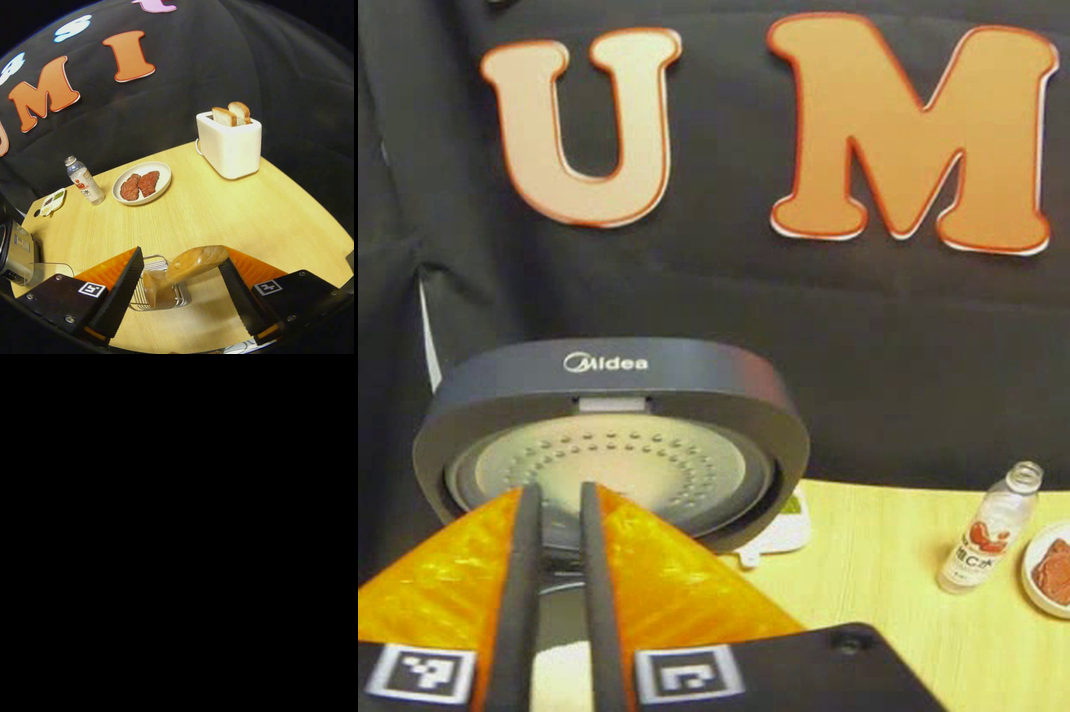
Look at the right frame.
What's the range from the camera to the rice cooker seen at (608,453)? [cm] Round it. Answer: 29 centimeters, roughly.
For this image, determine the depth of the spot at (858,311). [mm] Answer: Roughly 671 millimeters from the viewpoint.
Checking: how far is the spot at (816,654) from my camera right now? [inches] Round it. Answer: I'd estimate 3 inches.
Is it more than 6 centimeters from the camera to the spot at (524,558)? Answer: yes
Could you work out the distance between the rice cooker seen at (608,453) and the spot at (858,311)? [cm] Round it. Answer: Looks like 46 centimeters.
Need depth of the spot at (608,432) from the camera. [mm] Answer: 278 millimeters.
